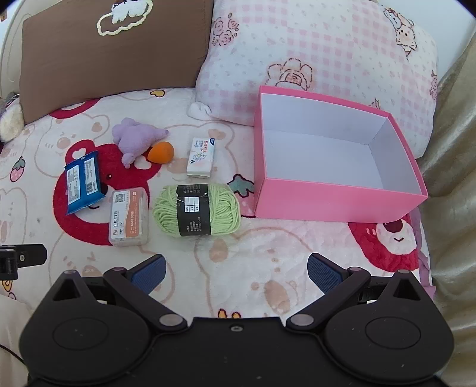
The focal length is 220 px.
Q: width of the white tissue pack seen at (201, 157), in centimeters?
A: 4.5 cm
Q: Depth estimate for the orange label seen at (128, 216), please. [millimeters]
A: 310 mm
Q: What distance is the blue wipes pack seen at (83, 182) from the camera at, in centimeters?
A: 33.9 cm
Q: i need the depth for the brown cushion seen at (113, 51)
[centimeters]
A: 36.1 cm
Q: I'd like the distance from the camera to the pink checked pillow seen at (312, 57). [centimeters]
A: 35.9 cm
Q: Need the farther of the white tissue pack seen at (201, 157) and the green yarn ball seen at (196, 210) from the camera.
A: the white tissue pack
